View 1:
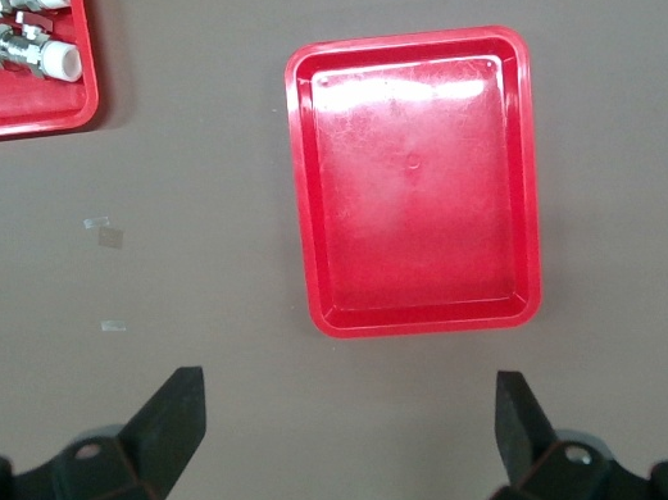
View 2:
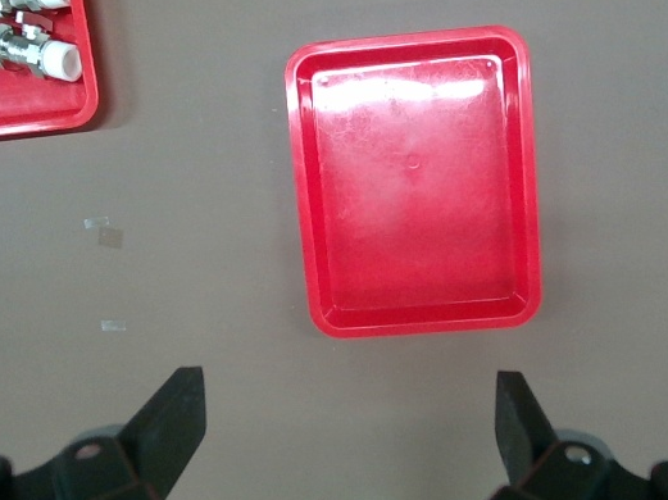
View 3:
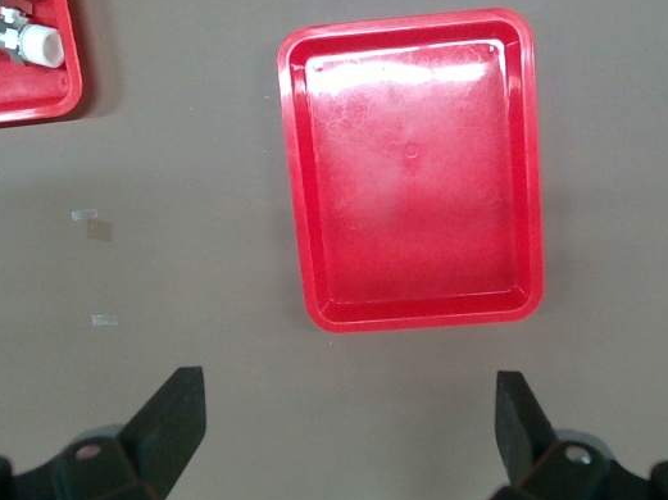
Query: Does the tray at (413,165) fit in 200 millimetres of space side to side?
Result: No
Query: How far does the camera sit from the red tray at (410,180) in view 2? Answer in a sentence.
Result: The red tray at (410,180) in view 2 is at a depth of 575 millimetres.
